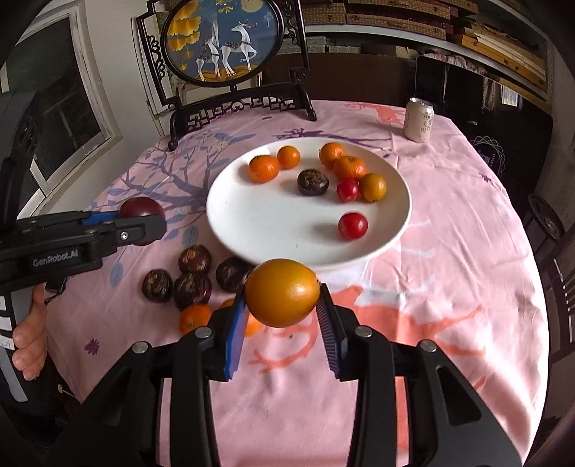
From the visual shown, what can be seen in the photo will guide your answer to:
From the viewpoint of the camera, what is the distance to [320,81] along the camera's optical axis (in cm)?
96.0

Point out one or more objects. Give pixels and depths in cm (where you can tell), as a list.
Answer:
- dark fruit [313,182]: 27.5 cm
- drink can [419,120]: 34.9 cm
- black stand [223,47]
- yellow-orange fruit [282,293]: 10.1 cm

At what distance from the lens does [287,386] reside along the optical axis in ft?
0.50

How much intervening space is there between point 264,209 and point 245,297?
0.19 metres

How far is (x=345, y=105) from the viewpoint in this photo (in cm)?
55.2

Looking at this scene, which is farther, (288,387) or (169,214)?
(169,214)

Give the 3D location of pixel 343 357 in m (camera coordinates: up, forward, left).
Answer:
(-0.043, 0.066, -0.020)

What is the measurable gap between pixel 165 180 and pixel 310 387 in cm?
42.8

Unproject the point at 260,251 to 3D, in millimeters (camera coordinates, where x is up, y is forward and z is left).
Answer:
(-18, 236, 26)

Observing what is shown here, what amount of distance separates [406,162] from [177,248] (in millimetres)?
375

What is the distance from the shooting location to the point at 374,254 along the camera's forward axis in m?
0.18

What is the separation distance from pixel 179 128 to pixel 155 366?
2.041 feet

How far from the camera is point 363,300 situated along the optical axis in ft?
0.63

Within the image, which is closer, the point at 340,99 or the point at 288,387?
the point at 288,387

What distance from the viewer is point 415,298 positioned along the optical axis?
0.595 ft

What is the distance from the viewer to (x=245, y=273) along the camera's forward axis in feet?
0.68

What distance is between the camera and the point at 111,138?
3.234ft

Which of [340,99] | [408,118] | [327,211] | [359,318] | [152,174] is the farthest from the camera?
[340,99]
